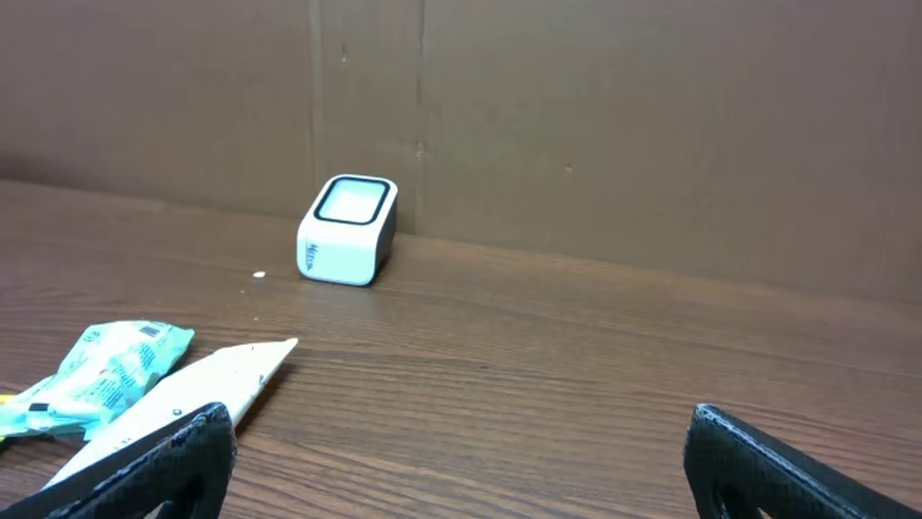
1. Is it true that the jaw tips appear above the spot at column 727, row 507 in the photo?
Yes.
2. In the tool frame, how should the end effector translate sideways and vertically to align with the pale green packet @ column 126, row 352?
The alignment correction needed for the pale green packet @ column 126, row 352 in the end effector's frame is 24.0cm to the left and 13.0cm down.
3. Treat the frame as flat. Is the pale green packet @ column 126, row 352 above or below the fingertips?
In the frame, the pale green packet @ column 126, row 352 is above the fingertips.
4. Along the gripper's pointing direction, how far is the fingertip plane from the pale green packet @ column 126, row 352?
For the fingertips to be even with the pale green packet @ column 126, row 352, the arm must advance 20.2cm.
